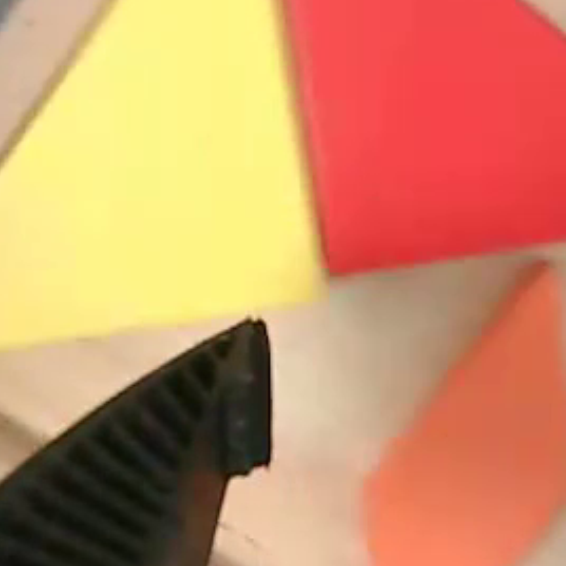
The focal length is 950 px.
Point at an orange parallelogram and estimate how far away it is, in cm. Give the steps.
Location: (472, 499)
Edge pixels: (406, 431), (540, 537)
Size in the image = √((540 − 406)² + (537 − 431)²) = 171 px
Actual size ≈ 2.9 cm
Depth = focal length × actual size ÷ size in the image = 950 × 2.9 ÷ 171 = 16.1 cm
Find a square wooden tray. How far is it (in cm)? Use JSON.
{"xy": [30, 53], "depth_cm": 13.9}
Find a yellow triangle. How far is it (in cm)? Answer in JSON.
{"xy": [136, 159], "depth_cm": 14.4}
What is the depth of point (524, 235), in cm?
14.9
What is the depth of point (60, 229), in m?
0.145
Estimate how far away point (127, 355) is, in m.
0.155
